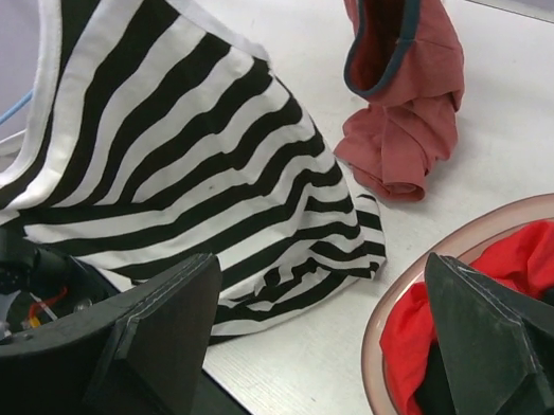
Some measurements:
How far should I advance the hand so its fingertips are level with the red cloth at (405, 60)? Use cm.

30.8

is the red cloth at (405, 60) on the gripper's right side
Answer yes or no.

yes

